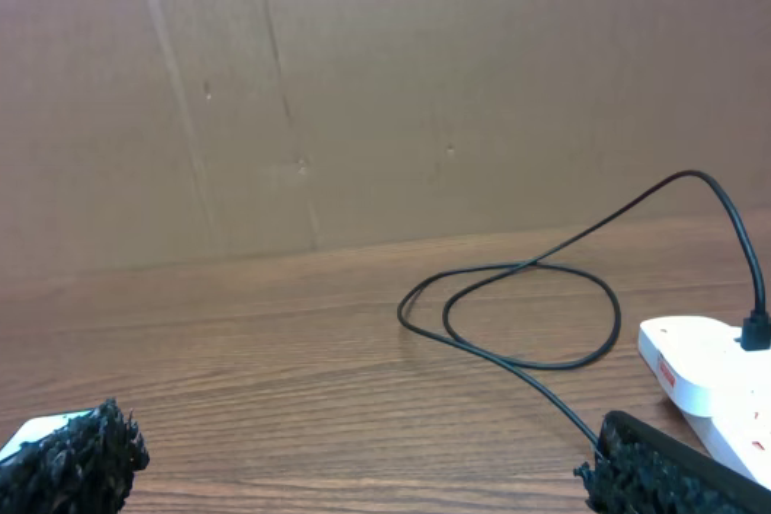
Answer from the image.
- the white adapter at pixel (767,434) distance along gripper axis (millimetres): 122
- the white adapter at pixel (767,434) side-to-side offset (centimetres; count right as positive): 21.6
